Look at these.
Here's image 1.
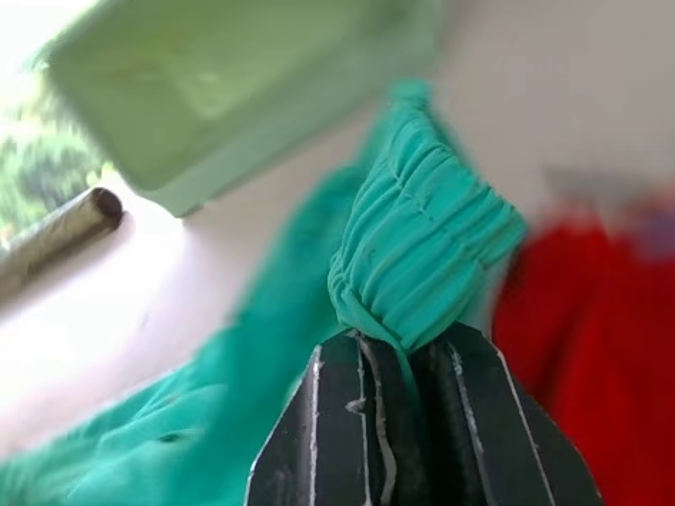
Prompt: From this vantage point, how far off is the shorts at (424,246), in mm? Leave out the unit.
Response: 85

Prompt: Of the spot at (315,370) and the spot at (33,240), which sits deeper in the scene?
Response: spot at (33,240)

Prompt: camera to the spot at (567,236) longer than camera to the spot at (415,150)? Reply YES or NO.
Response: YES

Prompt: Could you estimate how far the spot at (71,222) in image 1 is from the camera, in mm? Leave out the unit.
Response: 581

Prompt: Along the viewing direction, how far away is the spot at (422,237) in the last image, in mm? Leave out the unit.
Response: 86

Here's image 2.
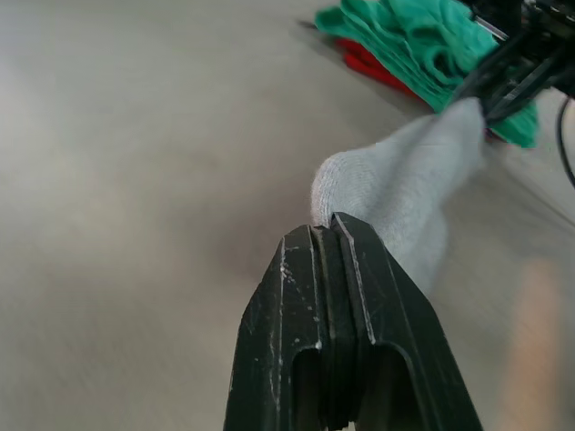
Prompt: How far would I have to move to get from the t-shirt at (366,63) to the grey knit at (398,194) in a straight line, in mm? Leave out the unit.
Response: 308

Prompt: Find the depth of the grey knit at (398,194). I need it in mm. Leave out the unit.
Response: 128

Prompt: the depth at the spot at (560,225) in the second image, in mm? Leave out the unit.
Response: 327

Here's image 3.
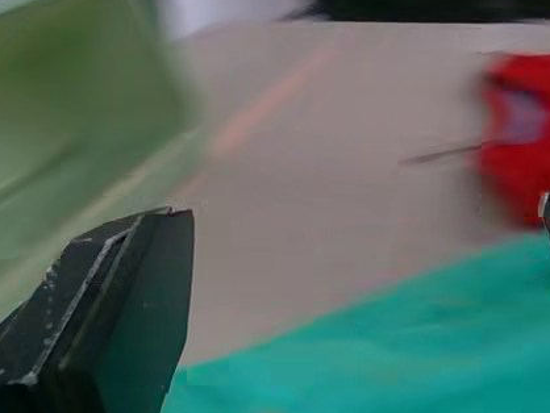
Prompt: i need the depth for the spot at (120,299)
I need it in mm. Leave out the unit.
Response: 66

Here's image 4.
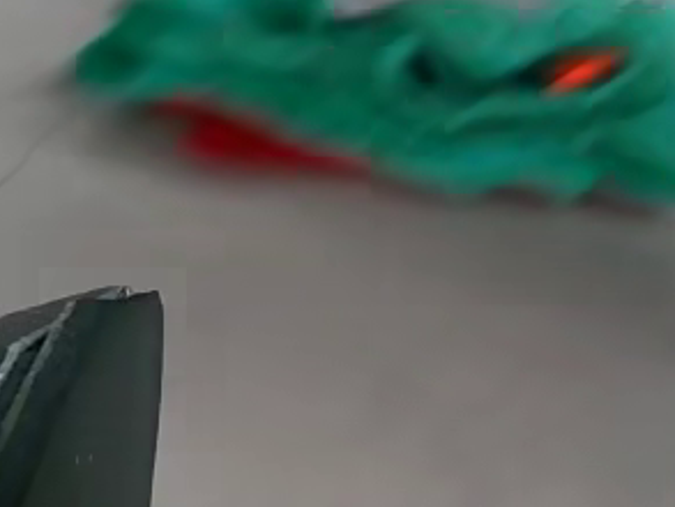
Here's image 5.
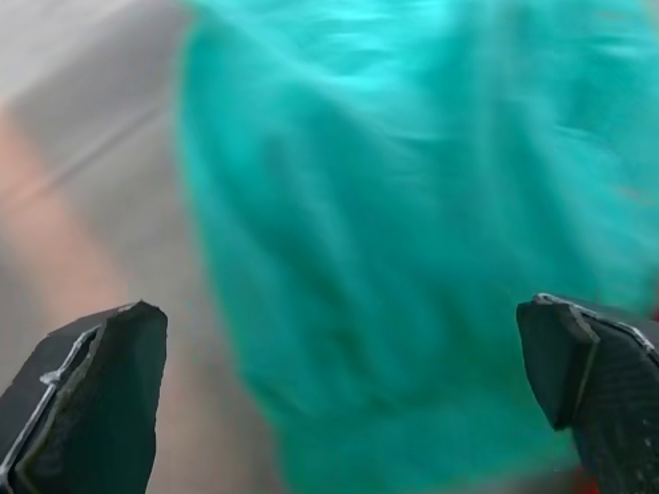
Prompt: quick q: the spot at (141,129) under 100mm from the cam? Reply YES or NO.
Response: NO

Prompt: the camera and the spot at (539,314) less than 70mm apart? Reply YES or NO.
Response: NO

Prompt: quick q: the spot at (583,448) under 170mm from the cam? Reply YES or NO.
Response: YES

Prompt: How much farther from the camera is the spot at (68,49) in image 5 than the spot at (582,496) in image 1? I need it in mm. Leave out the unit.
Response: 252

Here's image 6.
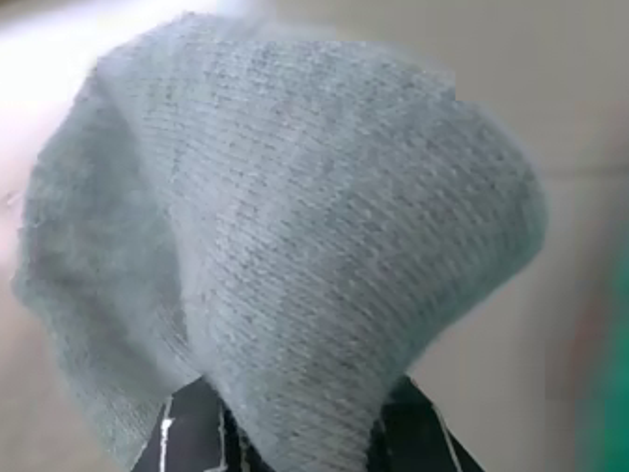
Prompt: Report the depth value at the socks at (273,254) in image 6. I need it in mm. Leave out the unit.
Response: 66

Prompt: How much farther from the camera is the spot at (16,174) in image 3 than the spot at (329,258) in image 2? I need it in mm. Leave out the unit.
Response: 364

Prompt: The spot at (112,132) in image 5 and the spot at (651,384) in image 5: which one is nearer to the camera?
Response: spot at (651,384) in image 5

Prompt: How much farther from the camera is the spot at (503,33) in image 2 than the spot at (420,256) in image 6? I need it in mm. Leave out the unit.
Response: 148

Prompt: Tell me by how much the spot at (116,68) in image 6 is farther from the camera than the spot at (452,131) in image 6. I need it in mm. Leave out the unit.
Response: 34

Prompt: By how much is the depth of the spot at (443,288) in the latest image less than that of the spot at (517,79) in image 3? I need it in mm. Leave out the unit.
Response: 364

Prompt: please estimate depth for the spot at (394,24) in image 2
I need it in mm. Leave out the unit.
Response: 350

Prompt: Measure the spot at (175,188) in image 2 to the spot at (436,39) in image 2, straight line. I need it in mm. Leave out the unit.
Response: 285

